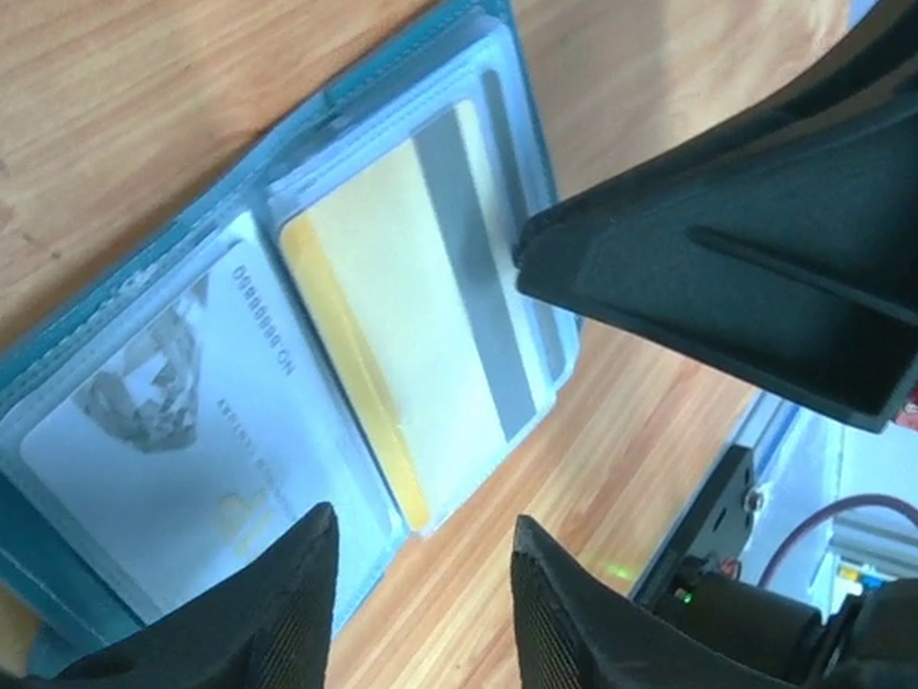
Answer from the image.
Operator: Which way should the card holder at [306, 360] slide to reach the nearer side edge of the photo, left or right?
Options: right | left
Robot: left
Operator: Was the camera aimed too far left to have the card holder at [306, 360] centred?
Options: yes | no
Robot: no
